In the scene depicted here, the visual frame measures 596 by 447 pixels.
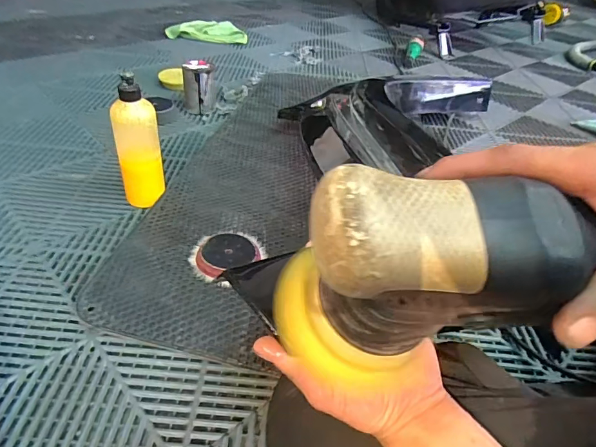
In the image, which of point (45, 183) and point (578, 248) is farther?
point (45, 183)

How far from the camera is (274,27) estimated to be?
1510 mm

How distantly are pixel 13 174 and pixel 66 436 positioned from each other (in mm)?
504

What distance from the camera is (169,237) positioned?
0.626 m

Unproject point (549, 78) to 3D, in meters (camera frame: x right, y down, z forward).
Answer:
(0.809, -0.466, 1.375)

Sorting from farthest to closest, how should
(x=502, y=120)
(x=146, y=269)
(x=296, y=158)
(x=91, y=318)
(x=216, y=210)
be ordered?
1. (x=502, y=120)
2. (x=296, y=158)
3. (x=216, y=210)
4. (x=146, y=269)
5. (x=91, y=318)

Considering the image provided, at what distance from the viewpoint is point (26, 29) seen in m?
1.305

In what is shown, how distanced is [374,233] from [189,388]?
374 mm

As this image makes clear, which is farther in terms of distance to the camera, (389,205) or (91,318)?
(91,318)

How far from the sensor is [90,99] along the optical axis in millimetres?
992

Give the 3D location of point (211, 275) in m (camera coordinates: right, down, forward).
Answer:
(-0.115, 0.068, 0.563)

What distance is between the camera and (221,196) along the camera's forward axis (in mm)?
729

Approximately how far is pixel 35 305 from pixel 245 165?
41.4 cm

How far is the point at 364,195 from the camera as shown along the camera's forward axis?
7.27 inches

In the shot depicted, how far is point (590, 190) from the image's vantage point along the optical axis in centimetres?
20.3

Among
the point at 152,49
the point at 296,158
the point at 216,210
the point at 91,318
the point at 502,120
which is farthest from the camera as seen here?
the point at 152,49

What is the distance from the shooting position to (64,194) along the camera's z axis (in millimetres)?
711

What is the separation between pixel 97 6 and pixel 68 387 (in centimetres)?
143.8

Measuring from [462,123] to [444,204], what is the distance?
3.074ft

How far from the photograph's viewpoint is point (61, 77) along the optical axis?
1032 mm

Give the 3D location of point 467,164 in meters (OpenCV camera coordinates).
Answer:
(0.088, -0.031, 0.222)

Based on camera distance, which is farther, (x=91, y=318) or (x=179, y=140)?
(x=179, y=140)

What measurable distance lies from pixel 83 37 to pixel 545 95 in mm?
1383
